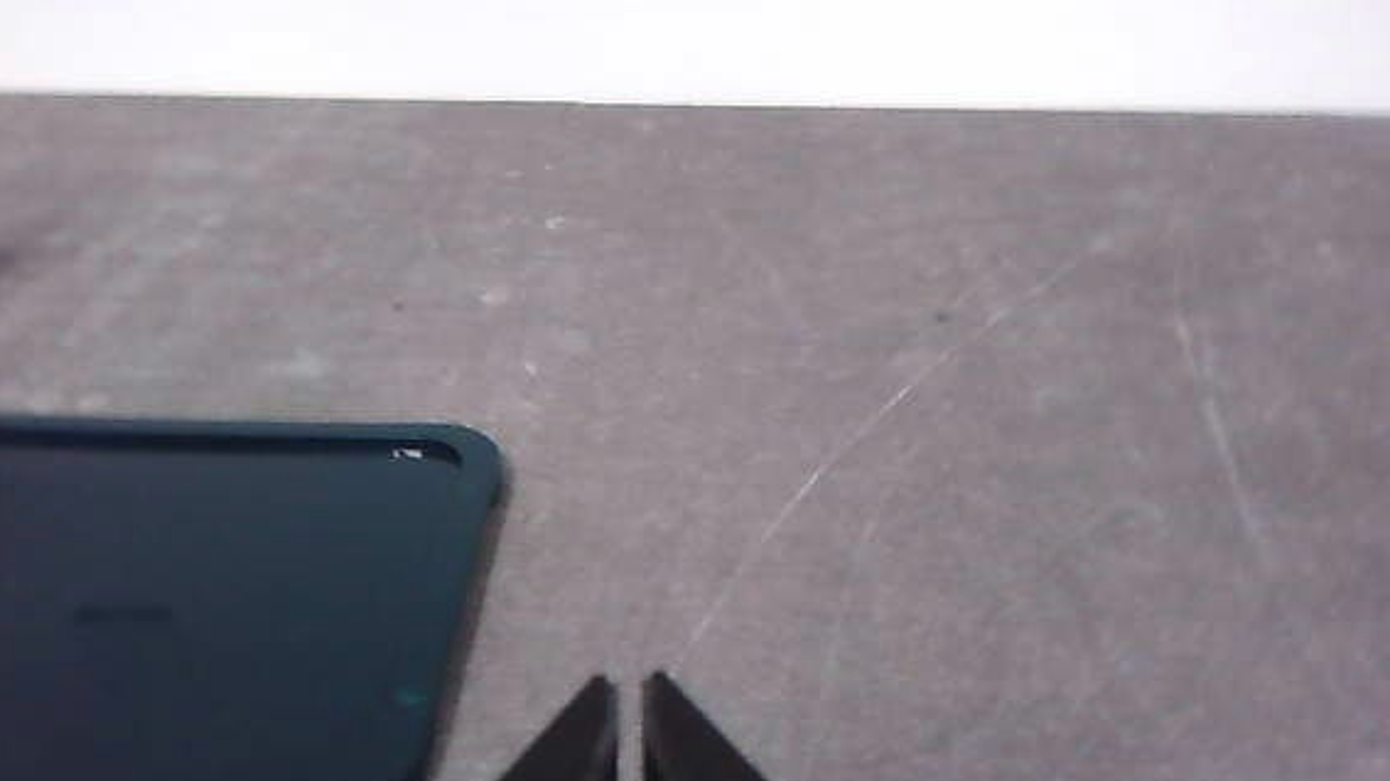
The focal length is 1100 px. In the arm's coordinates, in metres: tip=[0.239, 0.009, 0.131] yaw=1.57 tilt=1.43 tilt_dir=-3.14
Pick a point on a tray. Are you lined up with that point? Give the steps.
Tray: pixel (114, 620)
Going straight down, the gripper lands: below the picture
Error right in the picture: about -0.144 m
Error up in the picture: about 0.146 m
Picture right, in the arm's axes = (cos(yaw), sin(yaw)) = (cos(1.57), sin(1.57)) = (0.001, 1.000)
Picture up, in the arm's axes = (-sin(yaw), cos(yaw)) = (-1.000, 0.001)
Move = error right * picture right + error up * picture up = -0.144 * (0.001, 1.000) + 0.146 * (-1.000, 0.001) = (-0.146, -0.144) m
Goal = tip + move = (0.239, 0.009) + (-0.146, -0.144) = (0.093, -0.135) m
Length of the move = sqrt((-0.146)^2 + (-0.144)^2) = 0.205 m
Lined up (within 0.02 m)? 0.205 >= 0.02, so no
